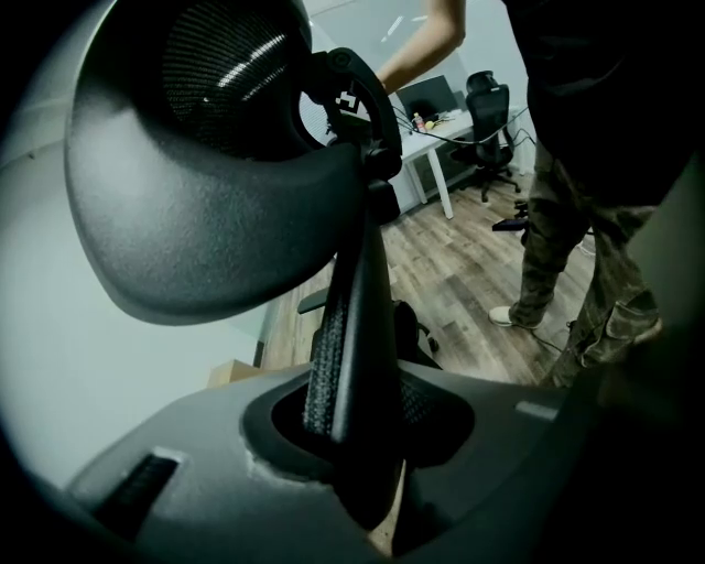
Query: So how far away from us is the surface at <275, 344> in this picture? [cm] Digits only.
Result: 183.4
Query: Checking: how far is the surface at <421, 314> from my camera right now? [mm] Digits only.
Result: 1077
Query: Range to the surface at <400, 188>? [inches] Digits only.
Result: 68.9
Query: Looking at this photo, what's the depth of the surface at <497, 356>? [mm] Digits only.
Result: 665
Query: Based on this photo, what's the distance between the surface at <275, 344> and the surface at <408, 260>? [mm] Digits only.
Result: 1759
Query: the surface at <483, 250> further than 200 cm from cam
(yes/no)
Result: No
